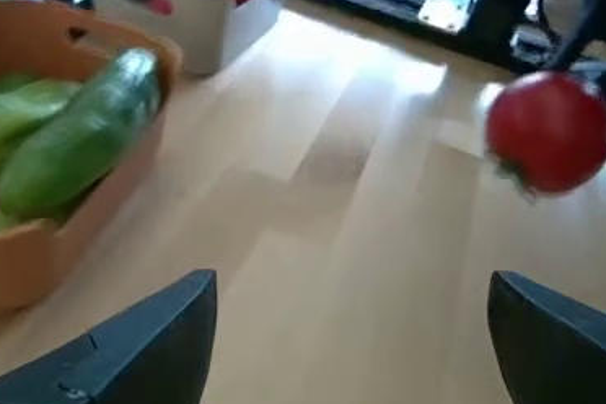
- gripper opening for the tomato @ (549, 124): 3 inches
- the tomato @ (549, 124) depth (from camera): 11 inches
